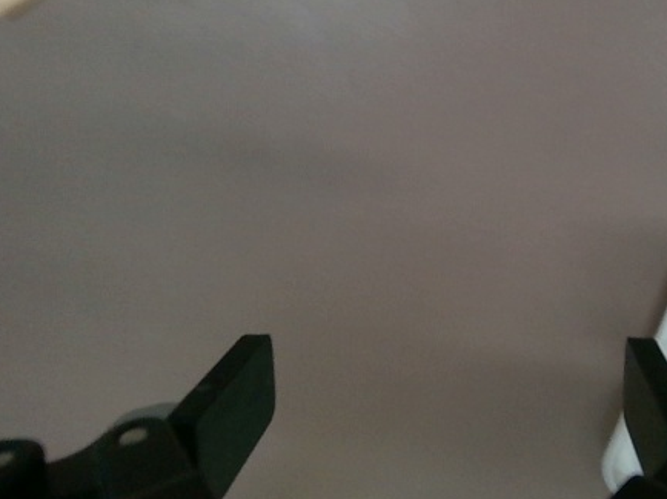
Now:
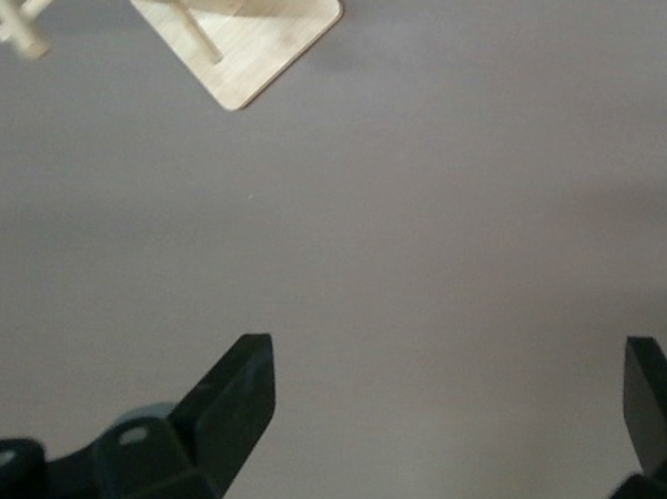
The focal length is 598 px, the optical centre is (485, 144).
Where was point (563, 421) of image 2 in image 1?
[311, 470]
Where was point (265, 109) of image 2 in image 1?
[30, 23]
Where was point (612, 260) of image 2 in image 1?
[399, 296]
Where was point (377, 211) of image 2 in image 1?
[139, 173]
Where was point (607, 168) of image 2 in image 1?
[413, 183]
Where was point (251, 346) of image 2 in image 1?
on the gripper
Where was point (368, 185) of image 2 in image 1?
[133, 139]
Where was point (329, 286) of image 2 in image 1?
[73, 248]
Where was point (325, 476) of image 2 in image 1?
hidden
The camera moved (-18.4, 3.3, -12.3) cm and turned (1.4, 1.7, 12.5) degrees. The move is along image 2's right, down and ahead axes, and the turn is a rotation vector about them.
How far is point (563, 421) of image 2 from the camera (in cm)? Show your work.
In image 1: (311, 470)
Lens distortion: small
Corrected for the turn = (311, 470) rotated by (-1.4, -1.7, -12.5) degrees = (367, 524)
Parallax in x = 367 - 563 = -196 px
Pixels from centre = 367 - 485 = -118 px
Depth = (focal length · move right - pixels from centre · move ahead) / parallax = (598 · (-18.4) - (-118) · (-12.3)) / (-196) = (-11003.2 - 1451.4) / (-196) = -12454.6 / (-196) = 63.5 cm
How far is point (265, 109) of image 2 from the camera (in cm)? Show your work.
In image 1: (30, 23)
Lens distortion: small
Corrected for the turn = (30, 23) rotated by (-1.4, -1.7, -12.5) degrees = (-12, 141)
Parallax in x = -12 - 265 = -277 px
Pixels from centre = -12 - 485 = -497 px
Depth = (focal length · move right - pixels from centre · move ahead) / parallax = (598 · (-18.4) - (-497) · (-12.3)) / (-277) = (-11003.2 - 6113.1) / (-277) = -17116.3 / (-277) = 61.8 cm
